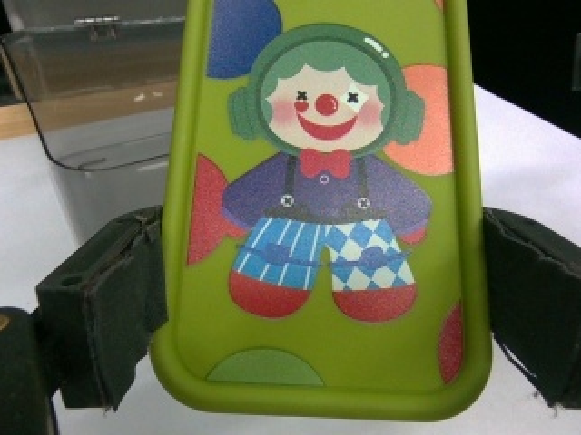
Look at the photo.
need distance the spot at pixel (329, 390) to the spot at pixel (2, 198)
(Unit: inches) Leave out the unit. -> 11
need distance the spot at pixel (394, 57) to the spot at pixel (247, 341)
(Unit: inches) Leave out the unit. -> 3
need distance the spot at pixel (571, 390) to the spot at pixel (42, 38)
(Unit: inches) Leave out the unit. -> 13
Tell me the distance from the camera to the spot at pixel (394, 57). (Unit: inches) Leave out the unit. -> 4
